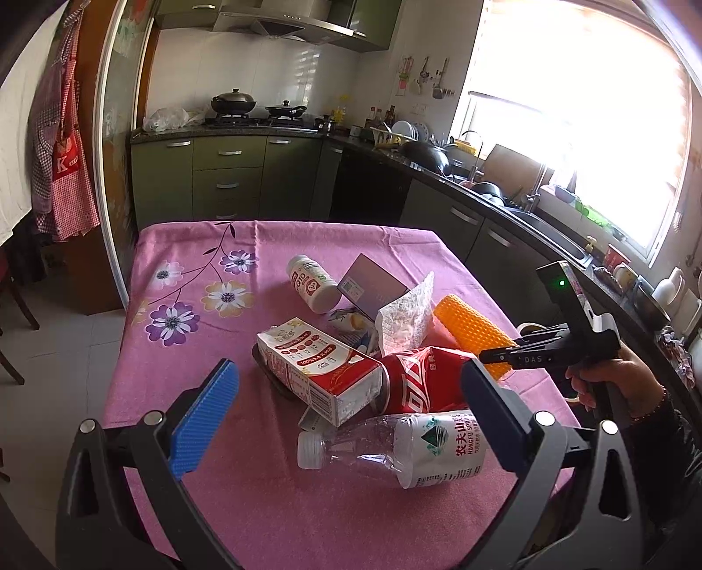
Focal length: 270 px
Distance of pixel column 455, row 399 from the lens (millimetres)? About 231 millimetres.
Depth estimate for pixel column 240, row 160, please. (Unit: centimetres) About 144.1 centimetres.
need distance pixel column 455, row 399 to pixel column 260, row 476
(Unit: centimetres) About 19.1 centimetres.
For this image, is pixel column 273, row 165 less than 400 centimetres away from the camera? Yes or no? Yes.
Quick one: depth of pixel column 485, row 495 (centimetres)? About 18.2 centimetres.
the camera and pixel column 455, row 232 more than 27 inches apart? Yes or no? Yes.
